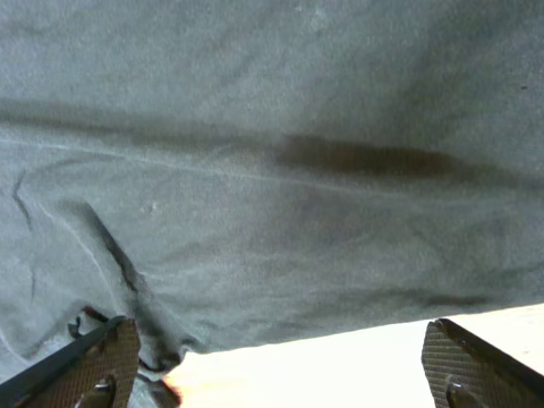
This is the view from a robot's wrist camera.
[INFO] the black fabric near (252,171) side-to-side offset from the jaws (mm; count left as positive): +15
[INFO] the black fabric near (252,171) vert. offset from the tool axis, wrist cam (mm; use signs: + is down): -6
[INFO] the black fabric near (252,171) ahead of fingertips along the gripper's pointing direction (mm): 110
